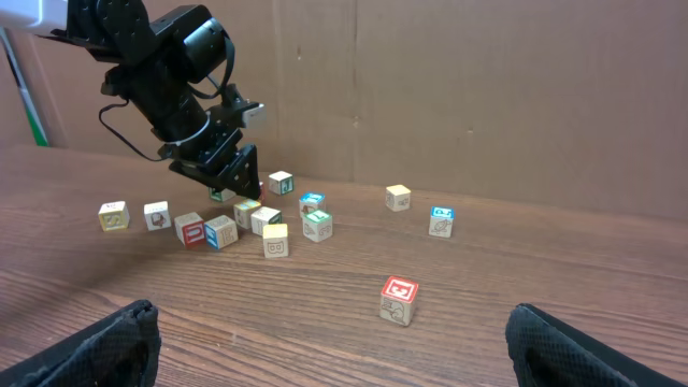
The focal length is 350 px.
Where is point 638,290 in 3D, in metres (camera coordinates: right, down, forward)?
(0.327, 0.109, 0.380)

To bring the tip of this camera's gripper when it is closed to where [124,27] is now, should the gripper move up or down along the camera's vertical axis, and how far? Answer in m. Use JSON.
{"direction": "up", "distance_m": 0.181}

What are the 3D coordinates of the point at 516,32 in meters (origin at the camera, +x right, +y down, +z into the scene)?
(0.249, -0.226, 0.491)

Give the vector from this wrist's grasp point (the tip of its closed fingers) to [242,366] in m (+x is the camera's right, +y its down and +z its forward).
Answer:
(-0.083, 0.113, 0.200)

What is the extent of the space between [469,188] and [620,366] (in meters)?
0.57

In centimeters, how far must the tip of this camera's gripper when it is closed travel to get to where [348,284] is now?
30.5

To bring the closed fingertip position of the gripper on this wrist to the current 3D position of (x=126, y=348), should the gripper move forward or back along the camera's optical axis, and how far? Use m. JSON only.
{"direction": "back", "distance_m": 0.017}

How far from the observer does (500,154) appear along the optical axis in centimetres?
56.4

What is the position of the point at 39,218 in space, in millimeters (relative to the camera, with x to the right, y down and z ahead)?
(-459, 41, 525)

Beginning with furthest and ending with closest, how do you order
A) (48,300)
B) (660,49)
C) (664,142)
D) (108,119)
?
(108,119)
(664,142)
(660,49)
(48,300)

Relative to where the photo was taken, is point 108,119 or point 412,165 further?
point 108,119

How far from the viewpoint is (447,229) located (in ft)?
1.56

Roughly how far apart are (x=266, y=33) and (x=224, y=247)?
14.66 inches

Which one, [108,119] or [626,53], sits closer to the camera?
[626,53]

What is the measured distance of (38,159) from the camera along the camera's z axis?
30.45 inches

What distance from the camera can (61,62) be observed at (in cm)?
79.8

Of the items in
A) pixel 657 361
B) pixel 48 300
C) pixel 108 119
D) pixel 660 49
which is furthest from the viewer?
pixel 108 119

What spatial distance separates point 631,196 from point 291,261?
52.7 cm

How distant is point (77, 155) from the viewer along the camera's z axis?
79.7cm

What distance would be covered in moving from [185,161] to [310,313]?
22.8cm

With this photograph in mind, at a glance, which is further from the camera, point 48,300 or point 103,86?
point 48,300

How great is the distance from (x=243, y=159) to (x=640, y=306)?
46.2 cm

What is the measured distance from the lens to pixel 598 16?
45.7 cm

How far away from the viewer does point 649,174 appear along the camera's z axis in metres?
0.52

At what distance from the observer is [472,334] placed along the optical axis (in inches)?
12.76

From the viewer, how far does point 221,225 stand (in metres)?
0.45

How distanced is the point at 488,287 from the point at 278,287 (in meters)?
0.23
